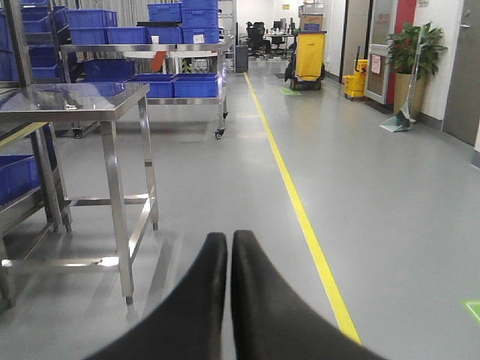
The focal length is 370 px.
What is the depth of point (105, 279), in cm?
160.6
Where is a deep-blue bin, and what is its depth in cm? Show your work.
Location: (16, 175)
Edge pixels: (20, 154), (20, 196)
Size in pixels = 196 - 154 = 42 px
Real size ≈ 22.0 cm
Distance from the camera = focal length * real size / size in pixels = 370 * 22.0 / 42 = 193.8 cm
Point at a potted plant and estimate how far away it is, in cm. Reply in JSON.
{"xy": [417, 52], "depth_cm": 364.7}
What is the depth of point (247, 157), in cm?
305.7
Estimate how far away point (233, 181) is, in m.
2.59
